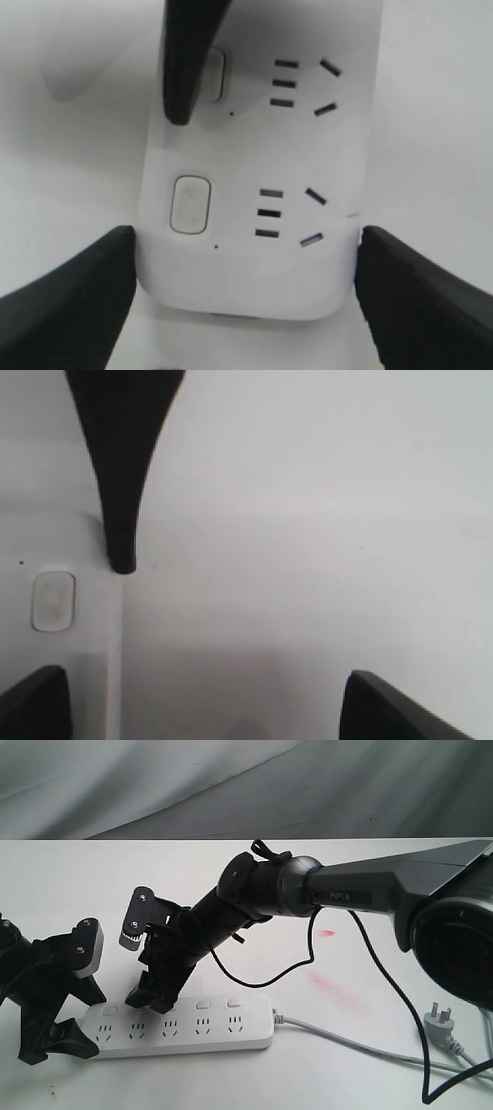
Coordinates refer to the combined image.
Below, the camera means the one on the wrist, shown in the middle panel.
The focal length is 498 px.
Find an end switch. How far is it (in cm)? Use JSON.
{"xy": [53, 601], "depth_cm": 12.9}
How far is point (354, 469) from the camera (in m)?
0.17
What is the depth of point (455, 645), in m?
0.15
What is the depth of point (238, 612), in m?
0.15
